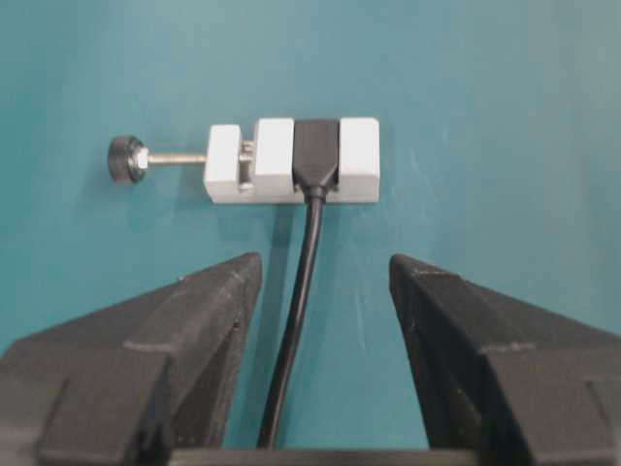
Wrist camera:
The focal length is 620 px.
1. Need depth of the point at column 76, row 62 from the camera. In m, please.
0.274 metres
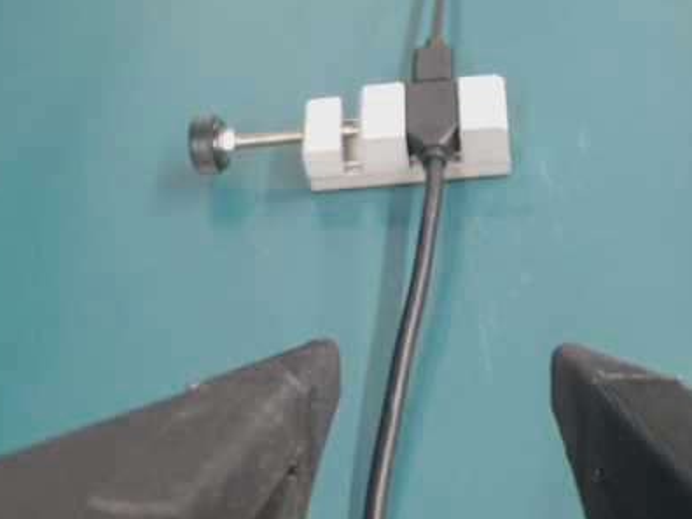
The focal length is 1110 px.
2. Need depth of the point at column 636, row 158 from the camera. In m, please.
0.338 metres
